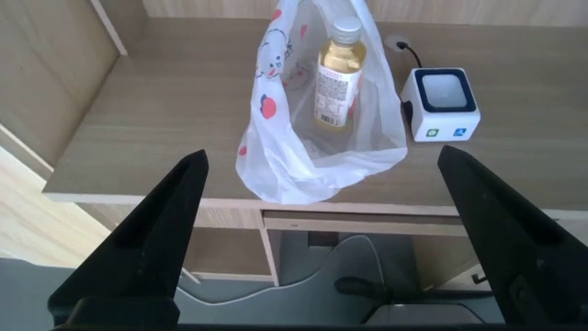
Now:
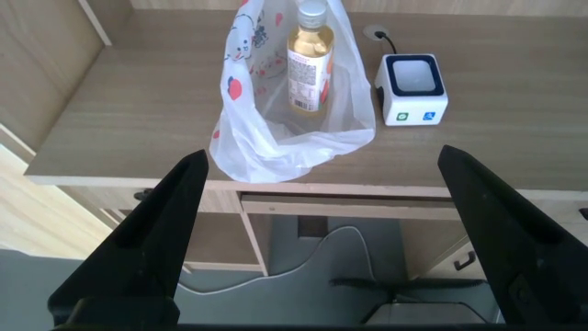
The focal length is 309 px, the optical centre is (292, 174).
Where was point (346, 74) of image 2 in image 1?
[375, 89]
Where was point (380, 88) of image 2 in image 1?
[408, 103]
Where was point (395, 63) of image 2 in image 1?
[424, 78]
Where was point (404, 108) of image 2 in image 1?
[435, 124]
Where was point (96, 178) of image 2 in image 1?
[117, 196]
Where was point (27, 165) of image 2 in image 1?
[45, 181]
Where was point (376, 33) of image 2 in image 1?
[398, 44]
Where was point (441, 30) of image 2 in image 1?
[464, 41]
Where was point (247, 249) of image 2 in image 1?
[261, 261]
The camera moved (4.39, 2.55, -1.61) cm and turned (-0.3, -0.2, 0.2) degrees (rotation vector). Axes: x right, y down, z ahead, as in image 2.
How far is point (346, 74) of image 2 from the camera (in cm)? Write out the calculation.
In image 1: (375, 89)
Lens distortion: small
With the camera's turn undone = (375, 89) rotated by (0.3, 0.2, -0.2) degrees = (376, 87)
Disparity in x = 376 - 346 = 30 px
Pixels from centre = 376 - 292 = 84 px
Depth = (focal length · move right - pixels from centre · move ahead) / disparity = (309 · 4.39 - 84 · (-1.61)) / 30 = (1356.51 - (-135.24)) / 30 = 1491.75 / 30 = 49.7 cm
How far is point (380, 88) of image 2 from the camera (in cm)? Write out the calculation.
In image 1: (408, 103)
Lens distortion: small
With the camera's turn undone = (408, 103) rotated by (0.3, 0.2, -0.2) degrees = (409, 101)
Disparity in x = 409 - 380 = 29 px
Pixels from centre = 409 - 292 = 117 px
Depth = (focal length · move right - pixels from centre · move ahead) / disparity = (309 · 4.39 - 117 · (-1.61)) / 29 = (1356.51 - (-188.37)) / 29 = 1544.88 / 29 = 53.3 cm
